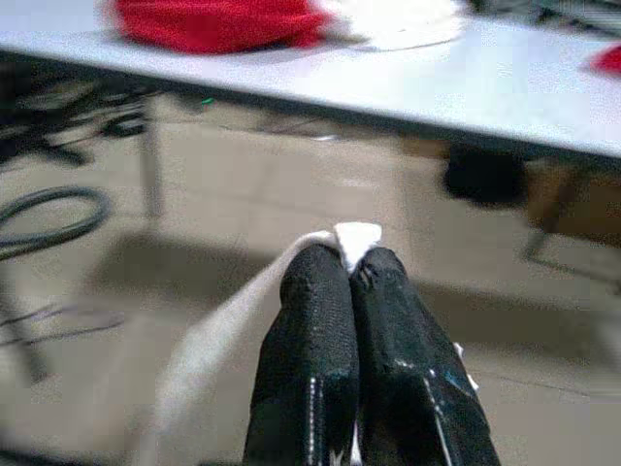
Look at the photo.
Between the surface at (336, 56) and the surface at (61, 378), the one more in the foreground is the surface at (336, 56).
The range from the camera to the surface at (348, 114) is 14 in.
From where the picture was taken, the surface at (541, 137) is about 14 in away.
The depth at the surface at (149, 44) is 15 in.
The distance from the camera to the surface at (427, 18) is 26 in.
